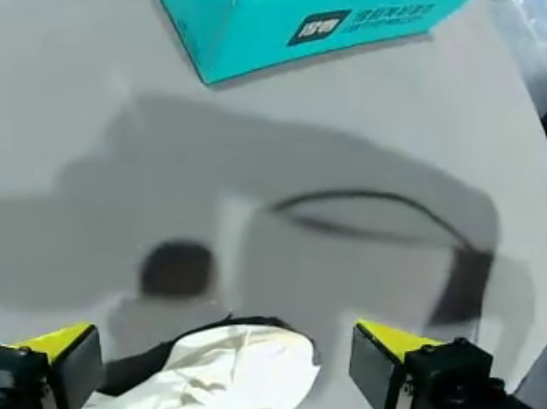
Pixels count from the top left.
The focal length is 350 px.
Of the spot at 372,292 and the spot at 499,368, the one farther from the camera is the spot at 499,368.
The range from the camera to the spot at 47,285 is 26 centimeters.
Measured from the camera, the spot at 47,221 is 27 centimeters away.
